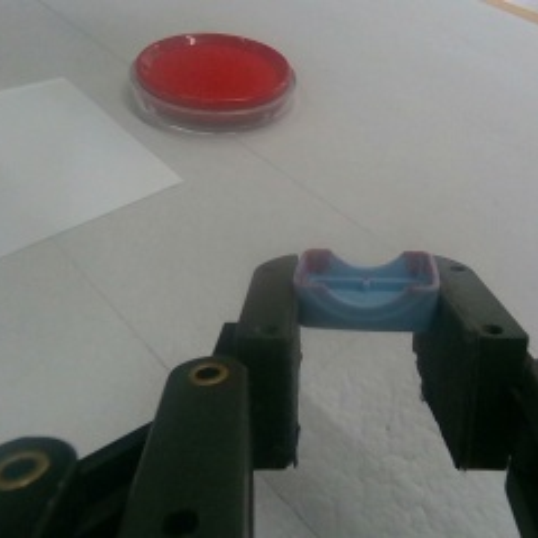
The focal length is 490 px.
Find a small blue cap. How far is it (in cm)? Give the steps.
Pixel: (364, 301)
Endpoints: (365, 330), (366, 267)
Apparent span = sqrt((366 - 365)**2 + (330 - 267)**2) = 63 px
Actual span ~ 1.0 cm
Depth = focal length * actual span / apparent span = 490 * 1.0 / 63 = 7.8 cm
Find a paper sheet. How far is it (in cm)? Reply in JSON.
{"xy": [10, 178], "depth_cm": 18.8}
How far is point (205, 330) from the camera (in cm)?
15.1
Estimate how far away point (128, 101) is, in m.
0.235
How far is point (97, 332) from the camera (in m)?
0.146
